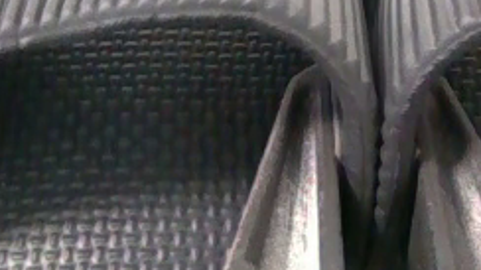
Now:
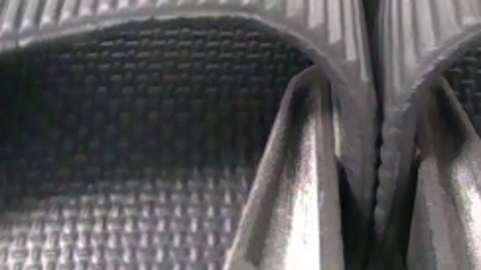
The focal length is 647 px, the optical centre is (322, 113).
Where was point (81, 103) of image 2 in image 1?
moved
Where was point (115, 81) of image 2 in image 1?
moved
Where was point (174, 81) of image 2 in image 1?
moved
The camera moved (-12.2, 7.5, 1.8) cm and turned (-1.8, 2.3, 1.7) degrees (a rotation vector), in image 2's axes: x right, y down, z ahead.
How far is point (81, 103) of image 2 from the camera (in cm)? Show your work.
In image 1: it moved, so can't triangulate
Estimated depth ≈ 11.5 cm
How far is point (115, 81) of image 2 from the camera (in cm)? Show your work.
In image 1: it moved, so can't triangulate
Estimated depth ≈ 11.6 cm
